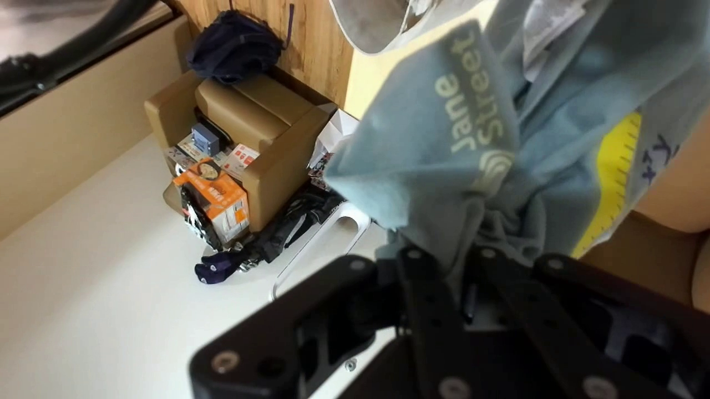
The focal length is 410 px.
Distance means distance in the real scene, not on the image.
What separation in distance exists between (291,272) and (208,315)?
0.598m

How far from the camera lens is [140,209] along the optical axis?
2.555 m

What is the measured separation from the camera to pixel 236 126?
2187 mm

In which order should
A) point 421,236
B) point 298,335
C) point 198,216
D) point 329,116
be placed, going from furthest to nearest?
point 329,116 → point 198,216 → point 421,236 → point 298,335

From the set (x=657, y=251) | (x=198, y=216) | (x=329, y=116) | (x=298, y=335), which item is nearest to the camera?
(x=298, y=335)

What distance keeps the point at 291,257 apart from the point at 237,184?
2.074 ft

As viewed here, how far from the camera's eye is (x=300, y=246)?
8.272 feet

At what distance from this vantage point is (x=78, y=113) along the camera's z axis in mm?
2249

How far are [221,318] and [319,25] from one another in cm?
167.5

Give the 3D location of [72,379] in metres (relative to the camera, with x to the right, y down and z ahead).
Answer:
(-1.444, 0.912, 2.066)

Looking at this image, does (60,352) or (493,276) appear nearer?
(493,276)

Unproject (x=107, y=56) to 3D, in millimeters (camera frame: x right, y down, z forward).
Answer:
(-1375, -791, 2236)

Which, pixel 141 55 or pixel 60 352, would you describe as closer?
pixel 60 352

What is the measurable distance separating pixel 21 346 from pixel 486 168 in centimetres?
277.1

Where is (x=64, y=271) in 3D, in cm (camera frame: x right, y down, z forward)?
(-167.2, 40.4, 231.9)

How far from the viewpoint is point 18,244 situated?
235.0 centimetres

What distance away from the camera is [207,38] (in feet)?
6.866

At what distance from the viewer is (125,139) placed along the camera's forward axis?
2.632 meters

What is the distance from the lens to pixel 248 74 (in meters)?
2.202

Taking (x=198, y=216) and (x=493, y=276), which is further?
(x=198, y=216)

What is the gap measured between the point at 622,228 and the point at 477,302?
4.270ft

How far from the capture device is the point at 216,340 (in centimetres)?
9.1

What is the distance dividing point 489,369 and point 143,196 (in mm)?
2879
